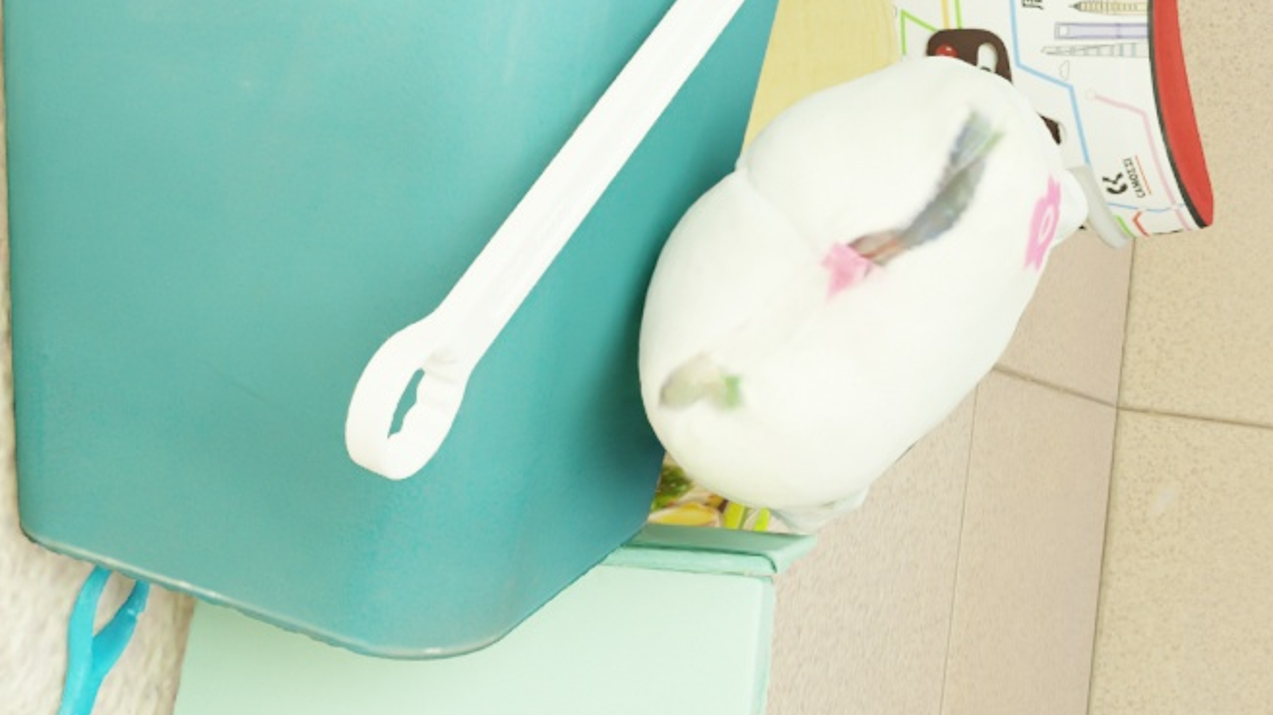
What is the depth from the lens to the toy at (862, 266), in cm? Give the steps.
Edges: (667, 461), (1028, 100)
True size parallel to the image plane ~ 14.6 cm
Size in pixels = sqrt((1028 - 667)**2 + (461 - 100)**2) = 511 px
Focal length ~ 1780 px
Depth = focal length * true size / size in pixels = 1780 * 14.6 / 511 = 50.9 cm
